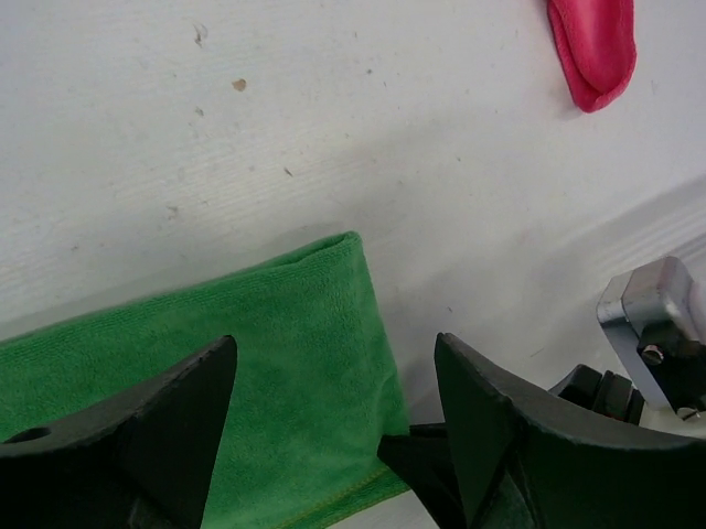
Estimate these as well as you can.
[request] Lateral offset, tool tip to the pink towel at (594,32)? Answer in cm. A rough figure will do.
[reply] 16 centimetres right
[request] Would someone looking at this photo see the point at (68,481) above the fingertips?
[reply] no
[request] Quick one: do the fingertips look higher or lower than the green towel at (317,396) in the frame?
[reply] higher
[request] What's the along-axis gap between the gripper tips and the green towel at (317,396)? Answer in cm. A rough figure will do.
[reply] 2 centimetres
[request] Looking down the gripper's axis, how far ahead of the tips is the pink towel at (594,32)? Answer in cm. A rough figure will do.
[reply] 22 centimetres
